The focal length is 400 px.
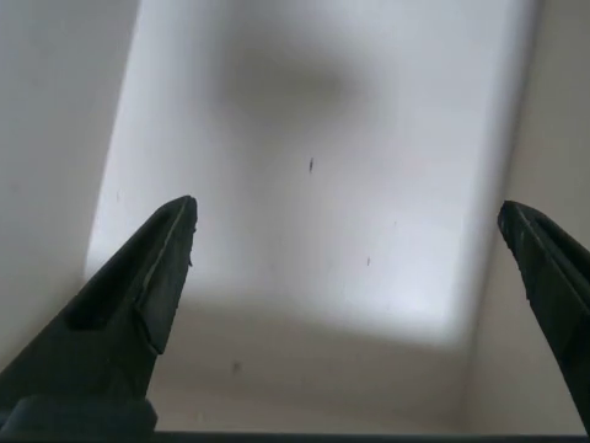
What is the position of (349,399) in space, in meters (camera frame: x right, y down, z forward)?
(0.047, 0.153, 0.344)

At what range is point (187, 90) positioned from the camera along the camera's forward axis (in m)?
0.333

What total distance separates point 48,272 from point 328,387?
0.756 feet

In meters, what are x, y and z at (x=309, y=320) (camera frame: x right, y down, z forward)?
(0.012, 0.084, 0.341)

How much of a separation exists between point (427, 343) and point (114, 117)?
0.317 meters

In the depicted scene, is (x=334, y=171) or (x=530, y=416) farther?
(x=334, y=171)

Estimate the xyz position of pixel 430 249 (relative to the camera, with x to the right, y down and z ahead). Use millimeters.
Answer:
(118, 24, 342)

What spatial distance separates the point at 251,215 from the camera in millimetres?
339

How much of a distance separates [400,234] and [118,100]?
25.1 centimetres

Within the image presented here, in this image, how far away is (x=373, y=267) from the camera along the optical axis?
0.341m

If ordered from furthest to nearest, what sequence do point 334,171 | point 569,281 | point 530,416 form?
point 334,171 > point 530,416 > point 569,281

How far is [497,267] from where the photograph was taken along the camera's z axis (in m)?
0.313

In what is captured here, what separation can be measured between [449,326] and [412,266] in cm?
6.3

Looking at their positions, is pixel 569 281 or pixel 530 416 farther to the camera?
pixel 530 416

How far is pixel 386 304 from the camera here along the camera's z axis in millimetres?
341

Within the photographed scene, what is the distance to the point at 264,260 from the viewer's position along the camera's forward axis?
0.340 meters

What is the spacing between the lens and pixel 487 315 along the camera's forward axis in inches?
12.47

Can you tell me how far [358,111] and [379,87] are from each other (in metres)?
0.027

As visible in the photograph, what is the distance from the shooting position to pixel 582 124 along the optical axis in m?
0.244

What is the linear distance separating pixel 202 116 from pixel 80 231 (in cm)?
12.8

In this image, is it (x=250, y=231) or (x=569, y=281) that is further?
(x=250, y=231)

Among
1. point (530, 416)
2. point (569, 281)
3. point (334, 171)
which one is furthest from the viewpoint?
point (334, 171)

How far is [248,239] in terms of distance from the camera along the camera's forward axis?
13.35 inches
